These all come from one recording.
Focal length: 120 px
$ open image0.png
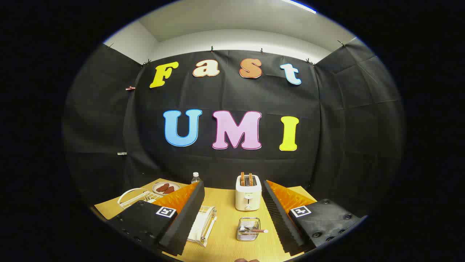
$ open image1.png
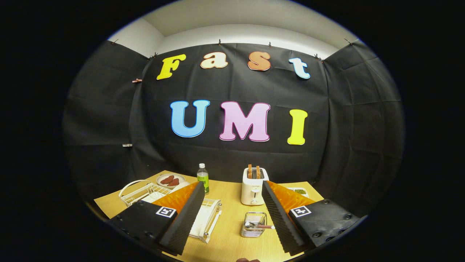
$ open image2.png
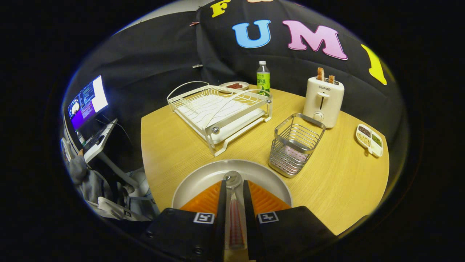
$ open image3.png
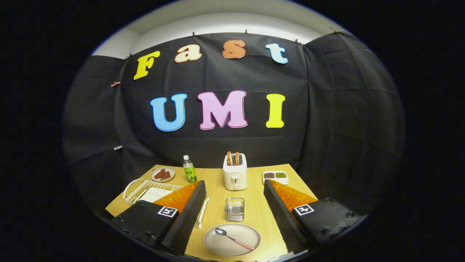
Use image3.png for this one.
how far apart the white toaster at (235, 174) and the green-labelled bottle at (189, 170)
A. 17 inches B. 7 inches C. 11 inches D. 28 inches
C
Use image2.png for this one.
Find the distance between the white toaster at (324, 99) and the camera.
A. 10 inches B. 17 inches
A
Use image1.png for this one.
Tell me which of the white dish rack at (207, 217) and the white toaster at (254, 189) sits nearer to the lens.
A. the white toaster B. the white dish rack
B
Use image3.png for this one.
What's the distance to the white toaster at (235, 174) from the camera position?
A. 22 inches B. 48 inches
A
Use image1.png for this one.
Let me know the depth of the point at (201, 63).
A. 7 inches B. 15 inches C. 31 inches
C
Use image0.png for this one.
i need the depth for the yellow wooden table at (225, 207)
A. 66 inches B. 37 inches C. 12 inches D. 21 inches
D
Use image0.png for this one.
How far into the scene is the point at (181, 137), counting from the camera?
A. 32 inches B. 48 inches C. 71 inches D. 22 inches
A
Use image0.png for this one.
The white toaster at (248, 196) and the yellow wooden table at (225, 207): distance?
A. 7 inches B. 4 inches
A
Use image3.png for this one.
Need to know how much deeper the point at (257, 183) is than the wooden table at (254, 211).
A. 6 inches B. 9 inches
B
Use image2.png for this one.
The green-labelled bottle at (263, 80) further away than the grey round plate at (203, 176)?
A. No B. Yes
B
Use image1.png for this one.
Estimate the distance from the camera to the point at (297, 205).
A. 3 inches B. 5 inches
A
